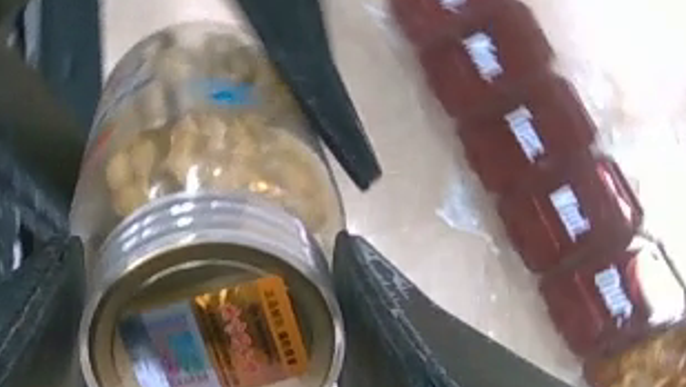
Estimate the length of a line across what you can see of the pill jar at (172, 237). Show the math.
Real size ≈ 4.2 cm
Edge pixels: (81, 239), (336, 234)
Apparent size = √((336 - 81)² + (239 - 234)²) = 255 px
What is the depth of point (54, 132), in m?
0.193
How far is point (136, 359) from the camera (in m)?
0.131
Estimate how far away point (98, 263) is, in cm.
13.5
